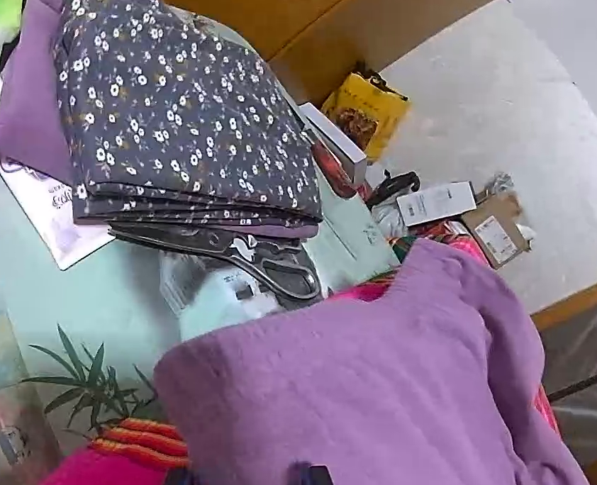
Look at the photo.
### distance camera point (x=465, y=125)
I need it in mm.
About 1330 mm from the camera.

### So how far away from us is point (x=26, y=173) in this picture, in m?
About 0.230 m from the camera.

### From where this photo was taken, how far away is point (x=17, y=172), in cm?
Its depth is about 22.8 cm.

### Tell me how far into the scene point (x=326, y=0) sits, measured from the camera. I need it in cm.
Roughly 88.5 cm.

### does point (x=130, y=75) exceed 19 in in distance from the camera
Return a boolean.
false

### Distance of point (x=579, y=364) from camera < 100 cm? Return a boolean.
false

